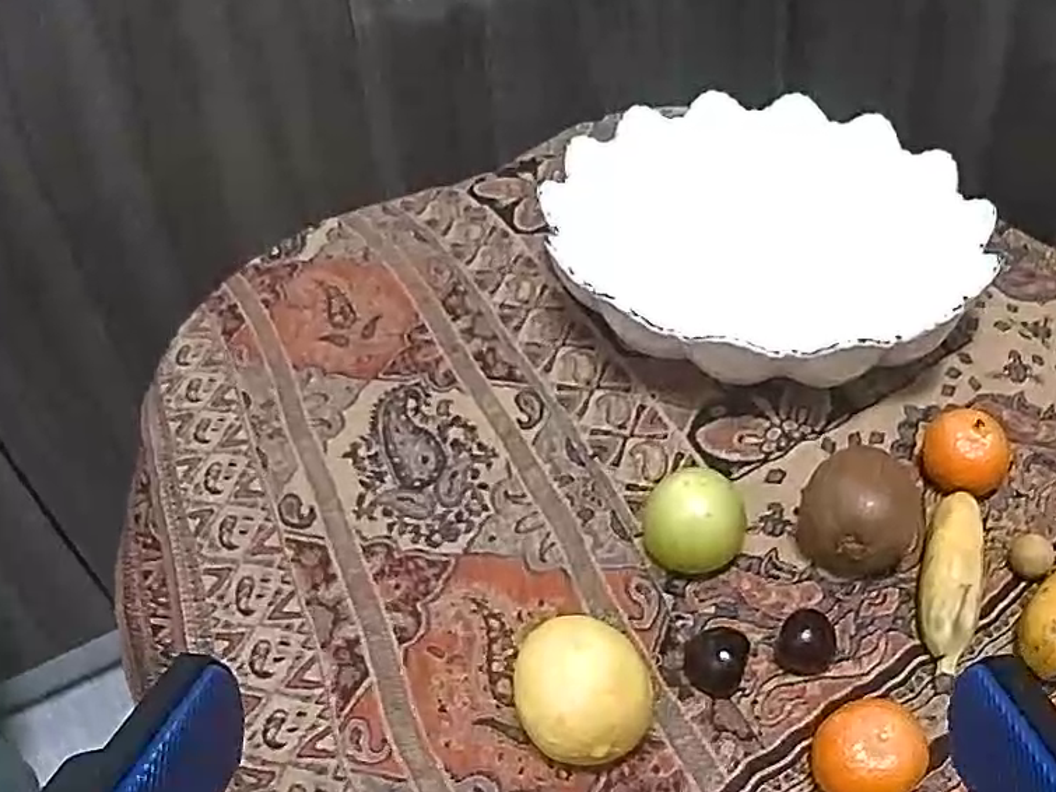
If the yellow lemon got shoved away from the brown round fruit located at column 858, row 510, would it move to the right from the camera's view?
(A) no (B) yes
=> A
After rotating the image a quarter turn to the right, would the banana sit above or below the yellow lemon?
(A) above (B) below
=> B
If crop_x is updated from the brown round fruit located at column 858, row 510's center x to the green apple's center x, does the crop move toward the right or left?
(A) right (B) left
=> B
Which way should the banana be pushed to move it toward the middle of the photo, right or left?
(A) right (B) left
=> B
